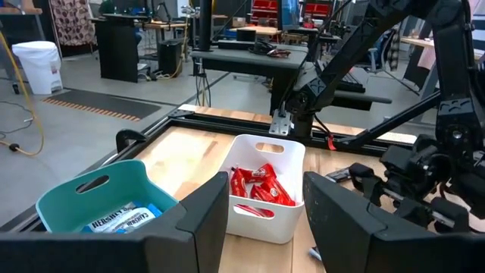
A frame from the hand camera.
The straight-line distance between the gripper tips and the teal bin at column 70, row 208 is 35.5 cm.
